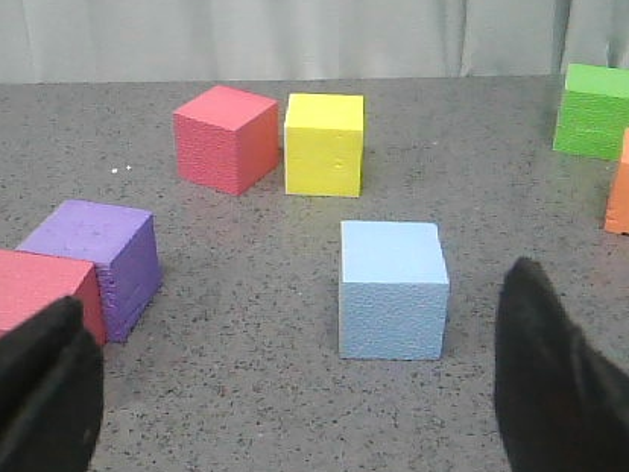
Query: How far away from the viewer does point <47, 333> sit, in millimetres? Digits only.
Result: 95
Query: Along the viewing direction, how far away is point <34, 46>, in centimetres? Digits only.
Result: 73.7
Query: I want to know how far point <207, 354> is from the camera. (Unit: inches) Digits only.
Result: 17.7
